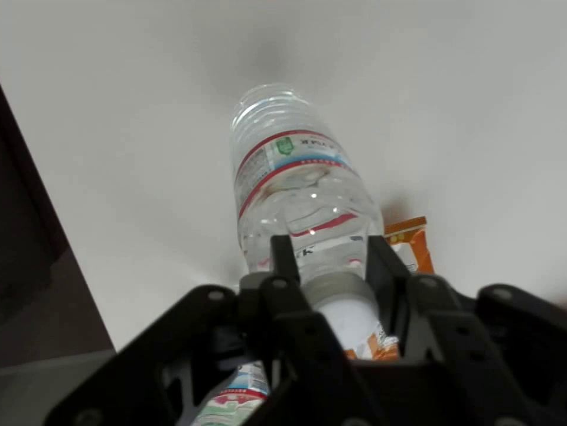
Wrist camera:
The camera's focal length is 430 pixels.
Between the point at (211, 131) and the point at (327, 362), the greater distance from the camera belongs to the point at (211, 131).
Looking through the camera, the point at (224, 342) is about 11.5 centimeters away.
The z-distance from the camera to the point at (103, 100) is 32.9 centimeters.
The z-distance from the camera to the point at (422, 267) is 37.0 centimeters.
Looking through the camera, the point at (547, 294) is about 42.5 centimeters away.
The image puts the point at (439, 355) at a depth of 9.4 centimeters.
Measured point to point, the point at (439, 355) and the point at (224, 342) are 5.3 centimeters apart.
